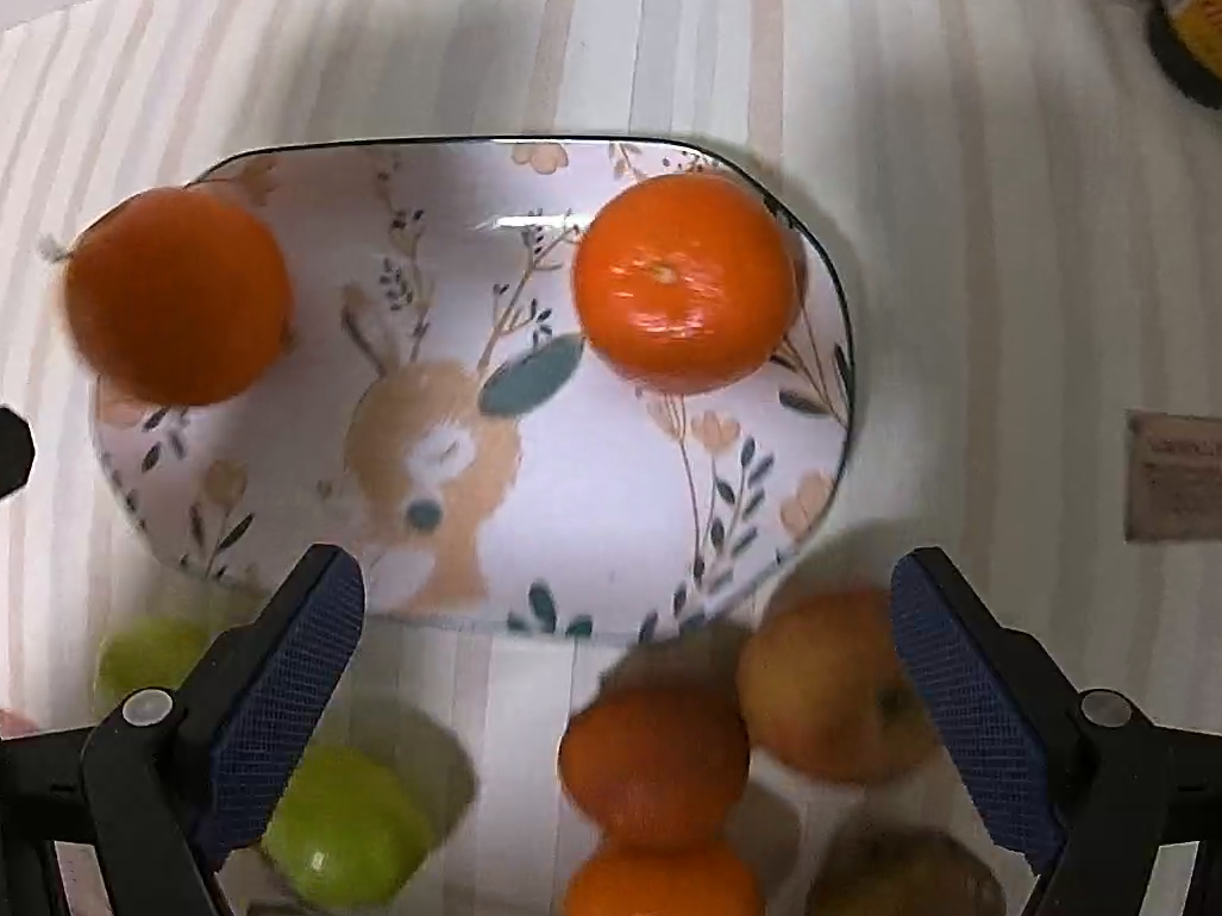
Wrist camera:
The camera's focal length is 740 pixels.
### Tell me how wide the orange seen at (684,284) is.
~6.0 cm

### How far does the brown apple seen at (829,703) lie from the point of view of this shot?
~16.8 cm

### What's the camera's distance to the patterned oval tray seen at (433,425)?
~24.0 cm

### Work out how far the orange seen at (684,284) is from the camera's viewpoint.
~19.0 cm

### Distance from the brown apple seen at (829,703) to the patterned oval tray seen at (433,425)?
~15.1 cm

